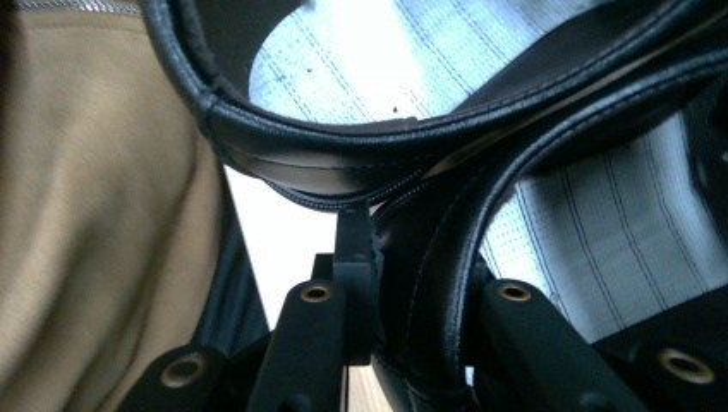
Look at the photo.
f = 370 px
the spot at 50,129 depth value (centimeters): 16.1
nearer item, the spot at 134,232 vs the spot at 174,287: spot at 134,232
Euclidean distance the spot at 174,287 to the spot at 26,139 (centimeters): 10.1
